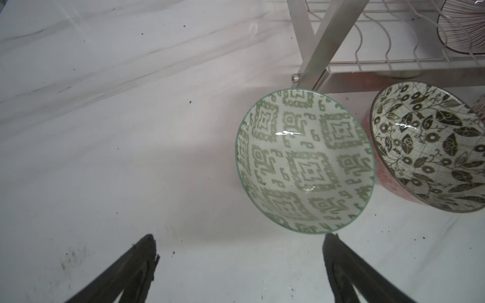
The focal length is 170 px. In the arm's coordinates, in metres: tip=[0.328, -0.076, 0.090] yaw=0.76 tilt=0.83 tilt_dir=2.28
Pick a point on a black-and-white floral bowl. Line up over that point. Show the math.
Black-and-white floral bowl: pixel (427, 130)
Spot straight below the gripper: (234, 232)
Offset right in the picture ≈ 0.218 m
Offset up in the picture ≈ 0.095 m
Picture right, in the arm's axes = (cos(yaw), sin(yaw)) = (cos(0.76), sin(0.76)) = (0.725, 0.689)
Picture up, in the arm's axes = (-sin(yaw), cos(yaw)) = (-0.689, 0.725)
Move = offset right × picture right + offset up × picture up = 0.218 × (0.725, 0.689) + 0.095 × (-0.689, 0.725) = (0.093, 0.219) m
New position = tip + move = (0.328, -0.076) + (0.093, 0.219) = (0.421, 0.143) m
Distance to move = √(0.093² + 0.219²) = 0.238 m
Lined up before moving (within 0.02 m)? 0.238 ≥ 0.02, so no
